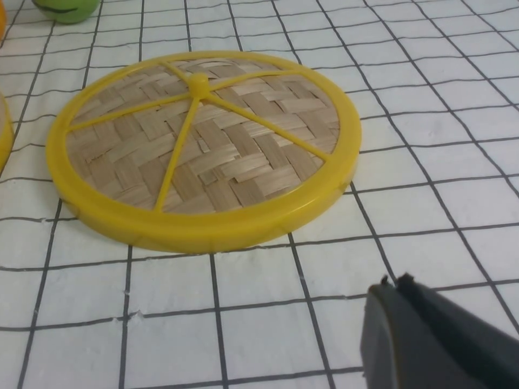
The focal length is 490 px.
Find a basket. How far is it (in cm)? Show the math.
Location: (203, 146)
Opposite edges: (46, 152), (358, 152)
Size in pixels = 358 - 46 = 312 px
True size ≈ 21.3 cm
Distance = focal length * true size / size in pixels = 490 * 21.3 / 312 = 33.5 cm
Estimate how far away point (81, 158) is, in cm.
33.4
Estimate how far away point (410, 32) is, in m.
0.454
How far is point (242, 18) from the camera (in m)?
0.512
